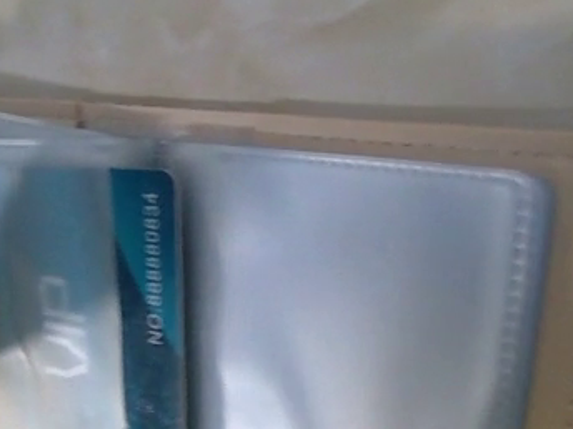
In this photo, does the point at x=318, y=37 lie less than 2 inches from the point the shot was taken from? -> No
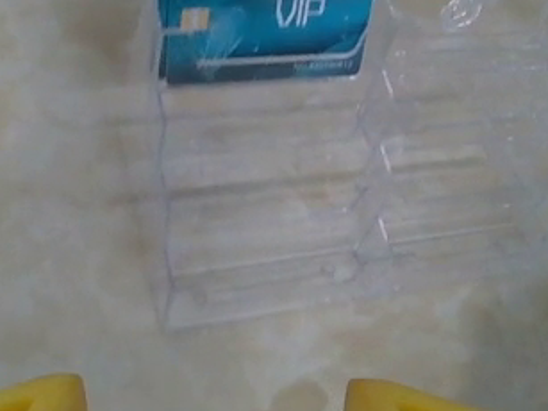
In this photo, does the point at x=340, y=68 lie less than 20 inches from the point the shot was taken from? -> Yes
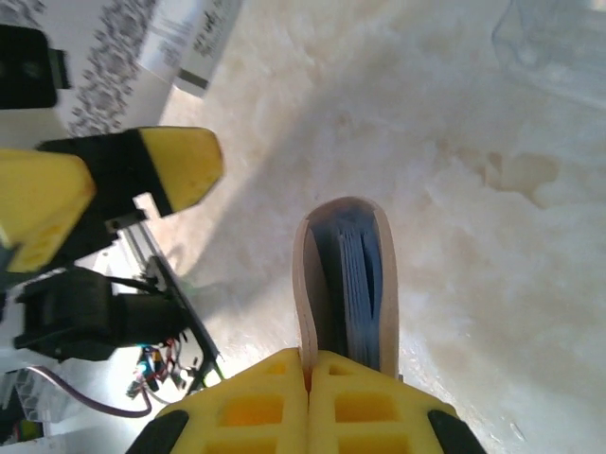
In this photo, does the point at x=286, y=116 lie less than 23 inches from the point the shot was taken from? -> Yes
